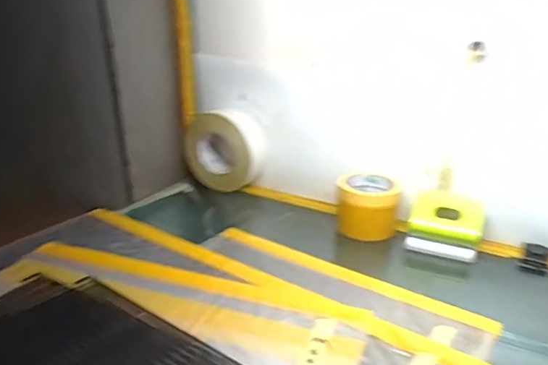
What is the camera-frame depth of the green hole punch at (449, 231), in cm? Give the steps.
Edge pixels: (408, 216), (484, 233)
True size across the line of sight ≈ 11.3 cm
Apparent size = √((484 - 408)² + (233 - 216)²) = 78 px
Focal length ≈ 480 px
Distance = focal length × true size / apparent size = 480 × 11.3 / 78 = 69.5 cm
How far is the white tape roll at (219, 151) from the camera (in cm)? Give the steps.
Edge pixels: (183, 150), (266, 150)
True size across the line of sight ≈ 14.7 cm
Apparent size = 266 - 183 = 83 px
Distance = focal length × true size / apparent size = 480 × 14.7 / 83 = 85.0 cm
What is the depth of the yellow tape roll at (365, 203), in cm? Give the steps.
Edge pixels: (369, 173), (369, 242)
True size across the line of sight ≈ 11.1 cm
Apparent size = 242 - 173 = 69 px
Distance = focal length × true size / apparent size = 480 × 11.1 / 69 = 77.2 cm
